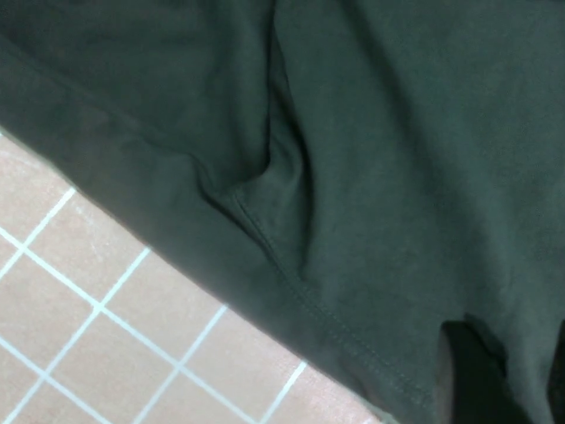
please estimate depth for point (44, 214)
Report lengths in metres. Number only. 0.275
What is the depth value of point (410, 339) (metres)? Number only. 0.258
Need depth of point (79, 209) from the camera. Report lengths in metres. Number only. 0.275
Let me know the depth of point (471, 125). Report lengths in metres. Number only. 0.279
